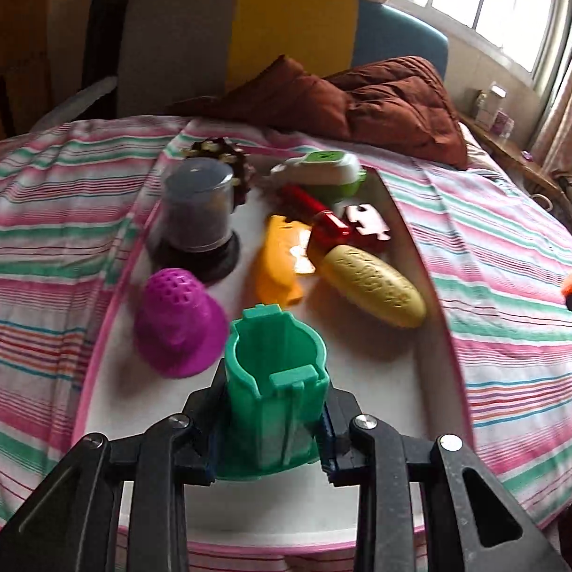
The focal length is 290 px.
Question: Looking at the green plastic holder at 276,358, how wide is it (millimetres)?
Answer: 28

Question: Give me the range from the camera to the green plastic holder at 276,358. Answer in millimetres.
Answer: 101

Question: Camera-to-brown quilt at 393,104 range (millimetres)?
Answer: 375

